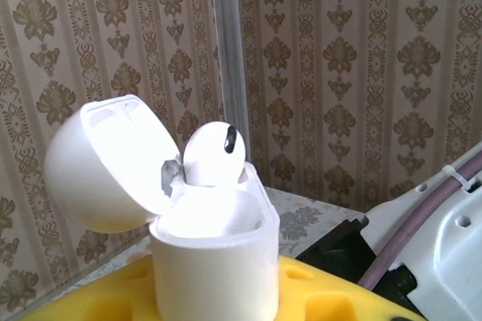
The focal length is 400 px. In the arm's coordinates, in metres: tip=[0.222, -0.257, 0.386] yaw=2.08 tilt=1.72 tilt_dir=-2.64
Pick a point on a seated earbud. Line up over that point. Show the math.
Seated earbud: pixel (213, 154)
Going straight down, the gripper lands at: (217, 276)
Error right in the image ≈ 0.002 m
Error up in the image ≈ 0.002 m
Image right, in the arm's axes = (cos(yaw), sin(yaw)) = (cos(2.08), sin(2.08)) = (-0.487, 0.873)
Image up, in the arm's axes = (-sin(yaw), cos(yaw)) = (-0.873, -0.487)
Move = error right × image right + error up × image up = 0.002 × (-0.487, 0.873) + 0.002 × (-0.873, -0.487) = (-0.003, 0.001) m
New position = tip + move = (0.222, -0.257) + (-0.003, 0.001) = (0.219, -0.256) m
Distance to move = √((-0.003)² + 0.001²) = 0.003 m
Lined up already (within 0.02 m)? 0.003 < 0.02, so yes
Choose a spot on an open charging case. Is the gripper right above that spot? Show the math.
Open charging case: pixel (211, 263)
Going straight down, the gripper lands at: (217, 276)
Error right in the image ≈ 0.002 m
Error up in the image ≈ -0.031 m, ignoring height (the point only appears above the landing spot because of the viewpoint)
Image right, in the arm's axes = (cos(yaw), sin(yaw)) = (cos(2.08), sin(2.08)) = (-0.487, 0.873)
Image up, in the arm's axes = (-sin(yaw), cos(yaw)) = (-0.873, -0.487)
Move = error right × image right + error up × image up = 0.002 × (-0.487, 0.873) + (-0.031) × (-0.873, -0.487) = (0.026, 0.017) m
New position = tip + move = (0.222, -0.257) + (0.026, 0.017) = (0.248, -0.240) m
Distance to move = √(0.026² + 0.017²) = 0.031 m
Lined up (within 0.02 m)? 0.031 ≥ 0.02, so no
